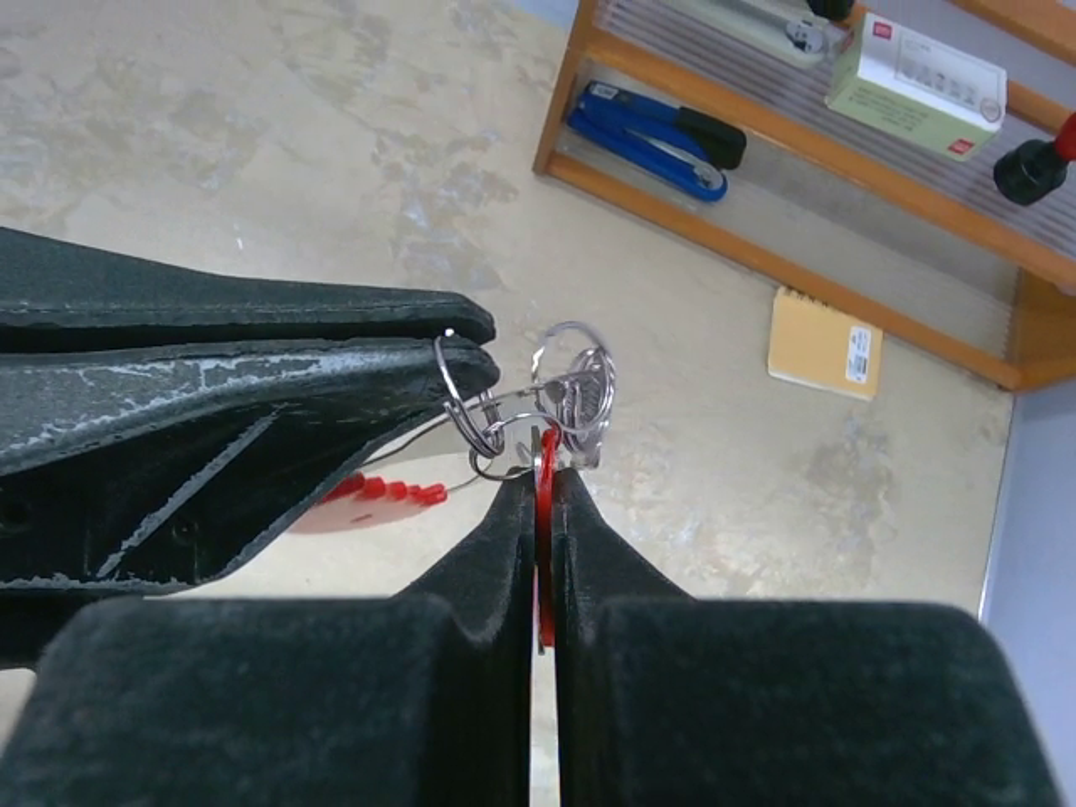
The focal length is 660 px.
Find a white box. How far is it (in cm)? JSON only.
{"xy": [901, 83], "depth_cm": 43.1}
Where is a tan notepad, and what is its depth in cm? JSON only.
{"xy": [824, 348], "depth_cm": 58.2}
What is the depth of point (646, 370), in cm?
55.3
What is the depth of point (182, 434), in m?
0.108
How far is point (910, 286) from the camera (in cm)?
62.4
